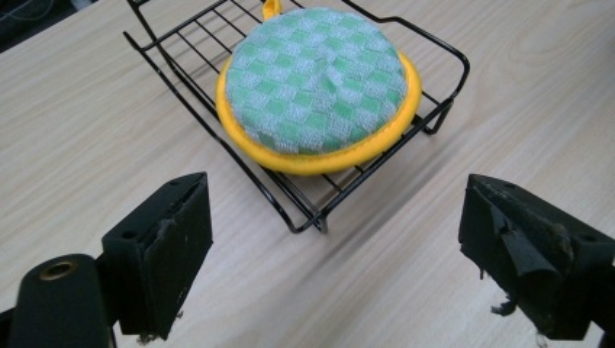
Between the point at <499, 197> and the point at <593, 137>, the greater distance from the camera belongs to the point at <593, 137>.
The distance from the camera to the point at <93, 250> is 0.212 m.
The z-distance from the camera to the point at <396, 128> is 0.168 m.
